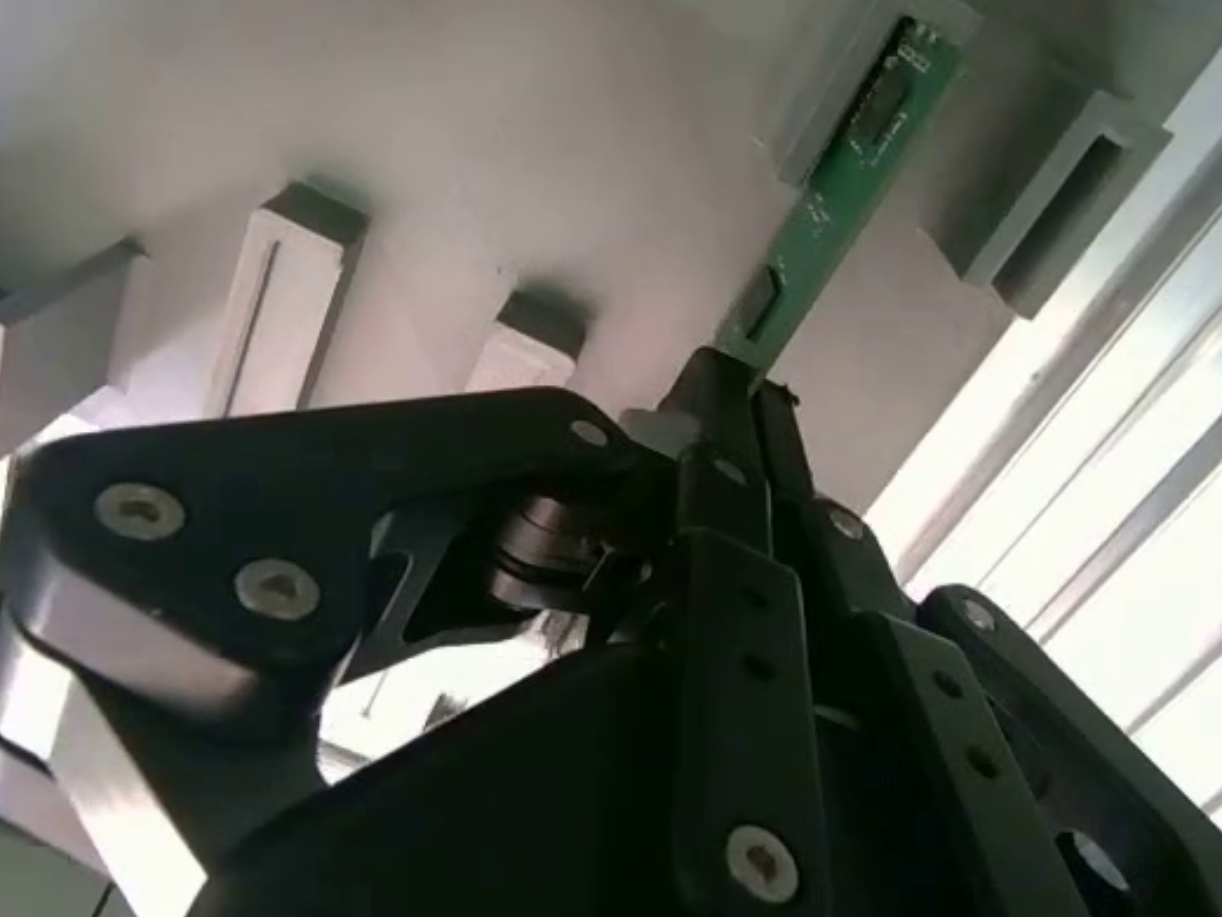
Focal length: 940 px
The green strip — how long is it? (in centimetres)
6.1
